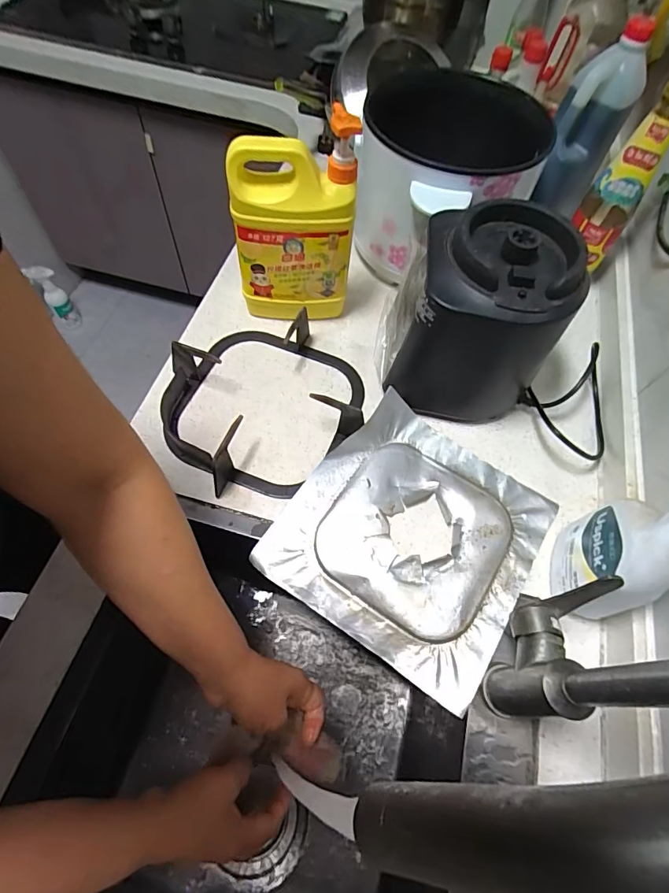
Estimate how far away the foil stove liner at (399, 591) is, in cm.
48.7
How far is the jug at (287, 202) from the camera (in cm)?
56.2
